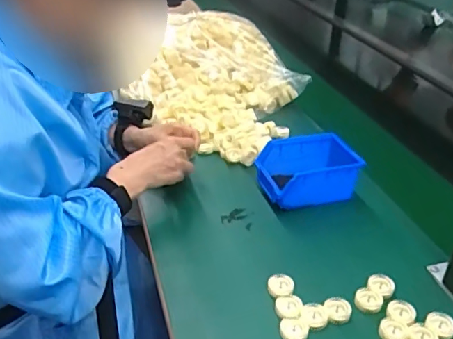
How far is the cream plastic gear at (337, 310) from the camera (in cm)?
57.7
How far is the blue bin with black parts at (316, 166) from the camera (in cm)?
78.0
